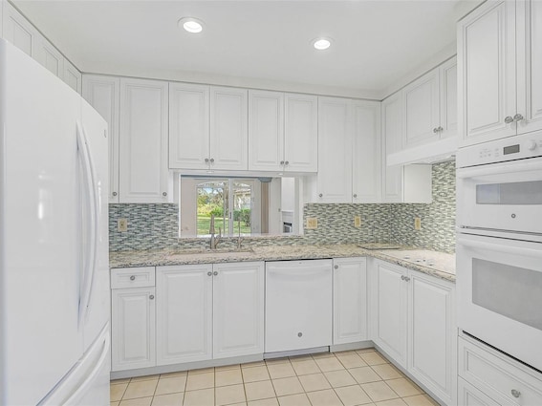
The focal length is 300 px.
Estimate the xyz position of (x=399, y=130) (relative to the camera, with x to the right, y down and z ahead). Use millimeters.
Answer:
(1186, -671, 2723)

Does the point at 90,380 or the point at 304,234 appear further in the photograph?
the point at 304,234

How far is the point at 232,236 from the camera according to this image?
2996 mm

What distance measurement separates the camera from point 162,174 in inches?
102

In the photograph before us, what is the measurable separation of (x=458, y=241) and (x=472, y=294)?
29cm

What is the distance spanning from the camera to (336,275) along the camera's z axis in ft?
8.55

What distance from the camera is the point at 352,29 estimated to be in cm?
195

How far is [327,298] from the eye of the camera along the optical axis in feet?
8.51

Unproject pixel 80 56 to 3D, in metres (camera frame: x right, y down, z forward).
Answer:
(-1.47, -1.13, 2.38)

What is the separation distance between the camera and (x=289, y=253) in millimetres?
2615

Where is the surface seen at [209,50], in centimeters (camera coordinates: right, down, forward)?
(-45, -114, 226)

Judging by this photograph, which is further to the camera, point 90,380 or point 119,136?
point 119,136

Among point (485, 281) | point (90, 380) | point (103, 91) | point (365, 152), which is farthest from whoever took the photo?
point (365, 152)

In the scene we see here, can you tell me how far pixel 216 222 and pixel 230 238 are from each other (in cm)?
60

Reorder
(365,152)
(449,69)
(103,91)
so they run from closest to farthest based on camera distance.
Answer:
(449,69), (103,91), (365,152)

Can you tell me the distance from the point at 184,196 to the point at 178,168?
86cm

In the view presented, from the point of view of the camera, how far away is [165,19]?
6.24 feet

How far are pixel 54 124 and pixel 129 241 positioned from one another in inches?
78.0

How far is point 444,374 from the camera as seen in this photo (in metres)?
1.80

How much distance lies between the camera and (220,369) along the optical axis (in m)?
2.42

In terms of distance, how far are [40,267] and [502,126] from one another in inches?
75.8

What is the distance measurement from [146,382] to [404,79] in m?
3.25

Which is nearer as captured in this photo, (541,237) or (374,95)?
(541,237)
